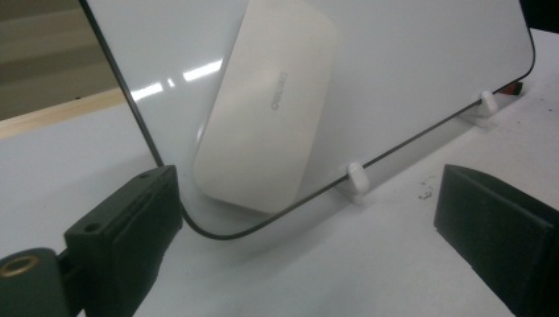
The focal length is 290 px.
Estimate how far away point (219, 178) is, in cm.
15.9
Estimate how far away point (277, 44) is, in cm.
17.4
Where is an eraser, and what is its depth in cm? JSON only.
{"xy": [269, 111], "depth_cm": 17.0}
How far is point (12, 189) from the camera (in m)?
0.253
